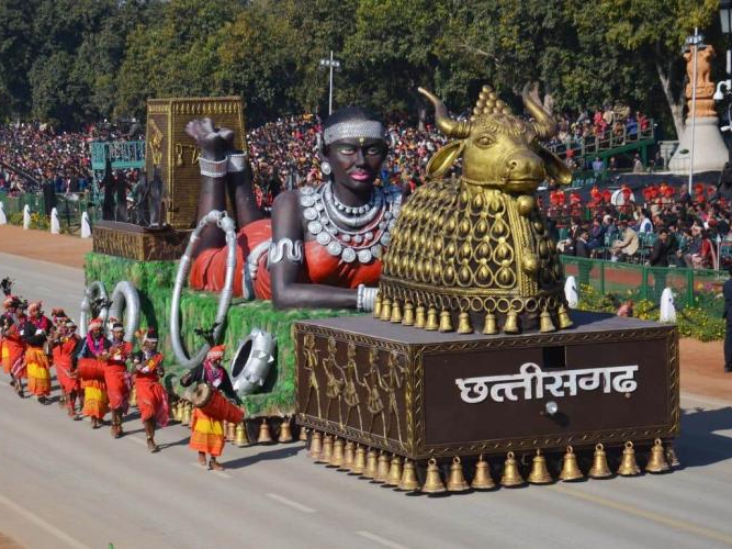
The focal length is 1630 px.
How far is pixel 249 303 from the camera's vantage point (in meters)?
22.4

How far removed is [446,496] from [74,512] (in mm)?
4105

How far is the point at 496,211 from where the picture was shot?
18.2m

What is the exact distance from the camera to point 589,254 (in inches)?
1409

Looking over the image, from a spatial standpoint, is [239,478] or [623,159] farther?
[623,159]

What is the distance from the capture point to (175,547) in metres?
16.2

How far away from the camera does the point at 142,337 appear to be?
23671mm

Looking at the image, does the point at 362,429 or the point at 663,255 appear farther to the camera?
the point at 663,255

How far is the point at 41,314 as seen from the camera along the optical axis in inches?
1036

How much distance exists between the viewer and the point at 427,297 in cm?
1872

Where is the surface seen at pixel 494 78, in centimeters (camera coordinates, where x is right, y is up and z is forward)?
(566, 864, 7198)

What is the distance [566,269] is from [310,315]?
14.8 m

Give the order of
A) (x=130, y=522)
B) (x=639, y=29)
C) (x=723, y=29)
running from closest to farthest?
(x=130, y=522) < (x=723, y=29) < (x=639, y=29)

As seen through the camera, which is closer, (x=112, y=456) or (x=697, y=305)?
(x=112, y=456)

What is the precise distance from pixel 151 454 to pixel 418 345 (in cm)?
515

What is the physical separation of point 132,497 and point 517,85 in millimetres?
51297

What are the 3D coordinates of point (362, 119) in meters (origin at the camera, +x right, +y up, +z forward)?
(-0.04, 2.03, 21.34)

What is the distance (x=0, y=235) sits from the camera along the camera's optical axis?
185 feet

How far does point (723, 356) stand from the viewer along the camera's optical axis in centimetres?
2910

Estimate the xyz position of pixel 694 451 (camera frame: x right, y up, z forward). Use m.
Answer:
(4.13, -2.23, 20.54)

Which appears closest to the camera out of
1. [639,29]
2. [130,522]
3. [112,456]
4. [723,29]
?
[130,522]

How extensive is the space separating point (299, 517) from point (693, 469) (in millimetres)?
5024

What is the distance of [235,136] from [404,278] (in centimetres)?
737
